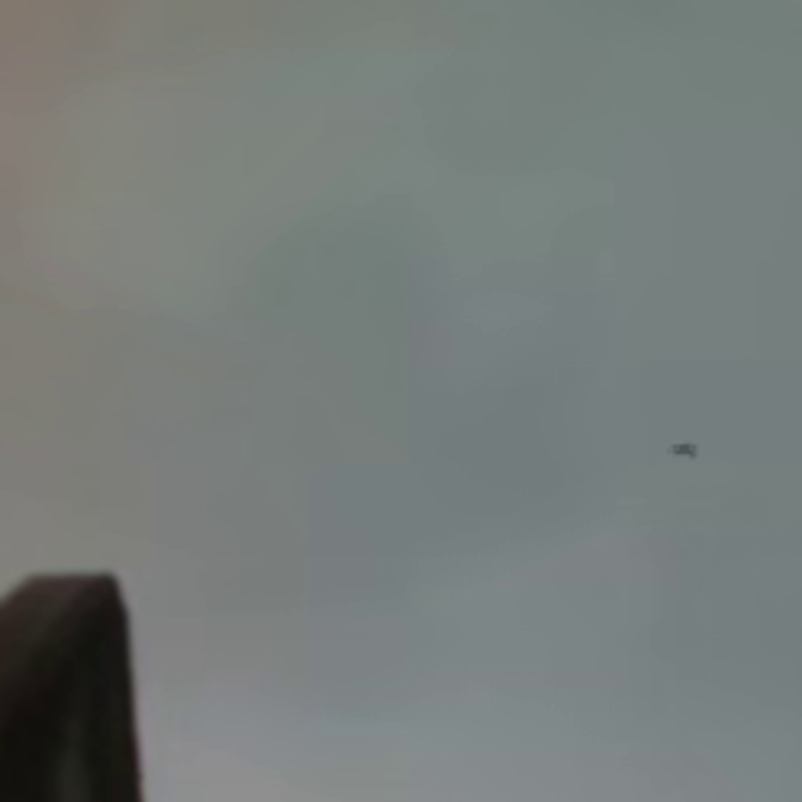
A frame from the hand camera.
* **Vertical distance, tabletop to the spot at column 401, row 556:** 0.0 cm
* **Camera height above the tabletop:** 33.0 cm
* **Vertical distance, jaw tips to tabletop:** 20.6 cm
